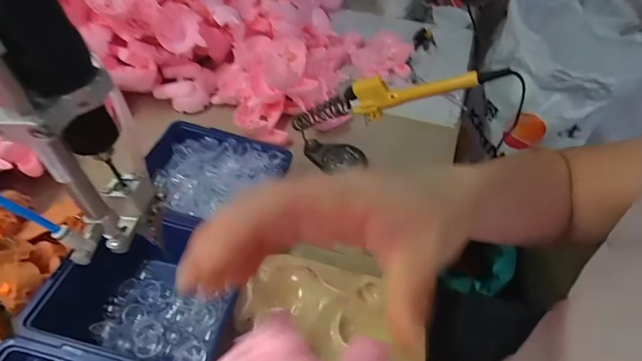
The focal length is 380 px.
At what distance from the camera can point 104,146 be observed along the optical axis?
0.22 metres

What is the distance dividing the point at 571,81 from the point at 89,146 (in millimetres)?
789

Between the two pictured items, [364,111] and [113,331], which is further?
[364,111]

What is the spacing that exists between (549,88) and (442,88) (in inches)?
17.16

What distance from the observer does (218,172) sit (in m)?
0.47

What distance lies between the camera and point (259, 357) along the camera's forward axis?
0.513 ft

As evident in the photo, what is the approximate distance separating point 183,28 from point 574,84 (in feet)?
2.31

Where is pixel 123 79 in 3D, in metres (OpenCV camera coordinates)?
(-0.326, -0.167, 0.620)

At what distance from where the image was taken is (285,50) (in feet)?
2.06

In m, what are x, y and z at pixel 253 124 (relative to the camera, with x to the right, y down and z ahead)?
(-0.104, -0.087, 0.579)

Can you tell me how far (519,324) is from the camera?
48.4cm

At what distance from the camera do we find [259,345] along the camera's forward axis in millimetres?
160

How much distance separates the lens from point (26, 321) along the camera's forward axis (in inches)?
12.27

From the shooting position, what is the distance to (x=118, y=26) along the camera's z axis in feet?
1.87

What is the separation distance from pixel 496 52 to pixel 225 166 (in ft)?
2.12

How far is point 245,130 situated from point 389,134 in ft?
0.78

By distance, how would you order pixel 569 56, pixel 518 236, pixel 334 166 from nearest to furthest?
pixel 518 236
pixel 334 166
pixel 569 56

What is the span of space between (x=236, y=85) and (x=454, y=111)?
0.39 meters

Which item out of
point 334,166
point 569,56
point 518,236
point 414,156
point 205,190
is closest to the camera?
point 518,236

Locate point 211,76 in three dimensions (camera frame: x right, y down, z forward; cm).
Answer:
(-19.9, -18.8, 68.4)

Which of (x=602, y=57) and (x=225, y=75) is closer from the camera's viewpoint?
(x=225, y=75)

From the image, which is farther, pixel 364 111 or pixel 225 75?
pixel 225 75

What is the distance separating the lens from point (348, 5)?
0.95 metres
